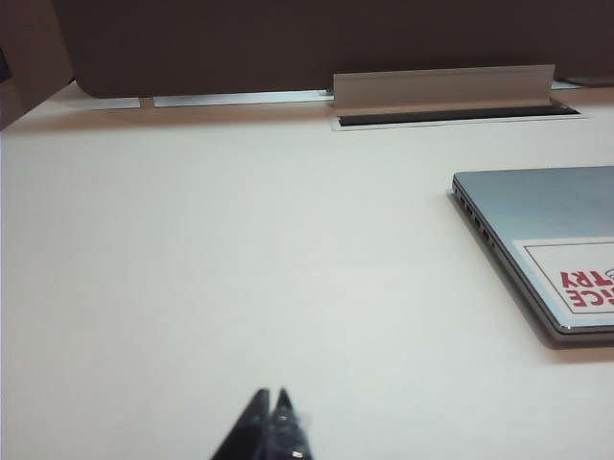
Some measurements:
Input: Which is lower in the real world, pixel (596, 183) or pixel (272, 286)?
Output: pixel (272, 286)
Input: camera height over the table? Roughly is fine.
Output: about 22 cm
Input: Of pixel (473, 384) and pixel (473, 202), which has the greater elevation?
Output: pixel (473, 202)
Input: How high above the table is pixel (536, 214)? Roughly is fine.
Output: about 2 cm
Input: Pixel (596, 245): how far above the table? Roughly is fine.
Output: about 2 cm
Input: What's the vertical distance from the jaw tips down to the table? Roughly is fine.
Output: about 14 cm
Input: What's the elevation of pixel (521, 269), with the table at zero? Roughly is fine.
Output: about 2 cm
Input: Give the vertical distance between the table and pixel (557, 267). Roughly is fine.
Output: about 2 cm
